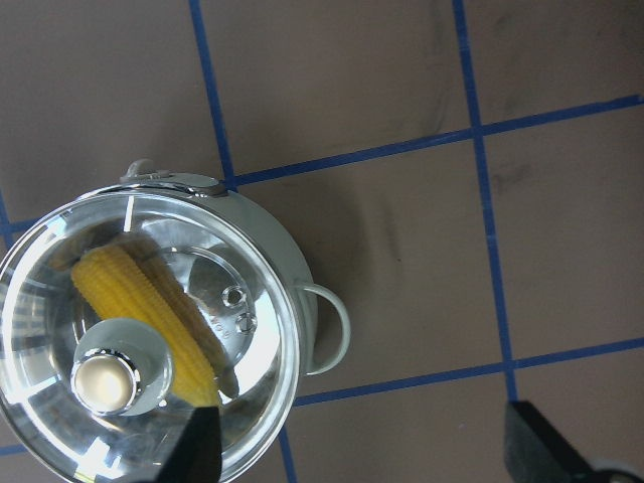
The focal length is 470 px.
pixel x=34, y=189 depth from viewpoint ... 465 mm
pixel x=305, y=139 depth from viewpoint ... 448 mm
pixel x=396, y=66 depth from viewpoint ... 436 mm
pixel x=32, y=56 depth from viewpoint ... 446 mm
